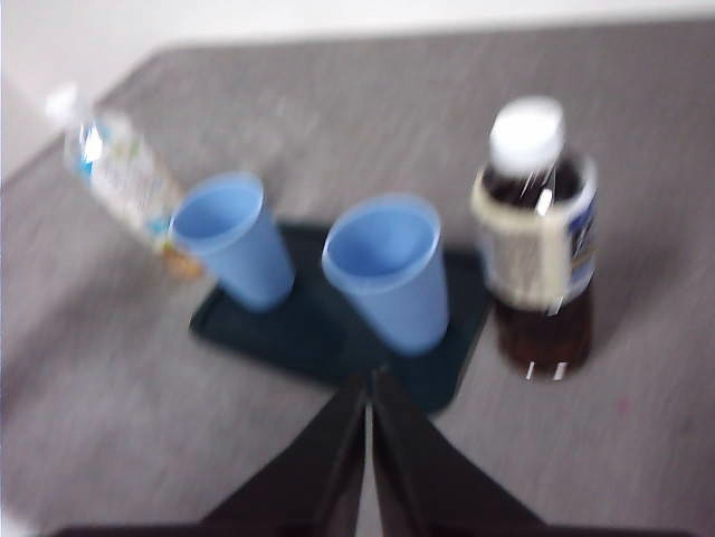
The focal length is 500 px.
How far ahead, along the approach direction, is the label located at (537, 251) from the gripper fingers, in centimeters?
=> 13.5 centimeters forward.
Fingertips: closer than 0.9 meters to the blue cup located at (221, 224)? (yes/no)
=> Yes
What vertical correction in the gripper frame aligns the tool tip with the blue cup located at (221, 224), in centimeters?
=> The gripper should go 5.7 centimeters down.
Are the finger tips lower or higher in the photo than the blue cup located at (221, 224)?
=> In the photo, the finger tips appear lower than the blue cup located at (221, 224).
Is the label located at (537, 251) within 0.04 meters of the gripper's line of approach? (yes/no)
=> No
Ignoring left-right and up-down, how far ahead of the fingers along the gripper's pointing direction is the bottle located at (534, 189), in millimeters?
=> Estimated 137 millimeters.
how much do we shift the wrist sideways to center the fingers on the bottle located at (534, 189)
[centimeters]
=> Looks like 8.1 centimeters right.
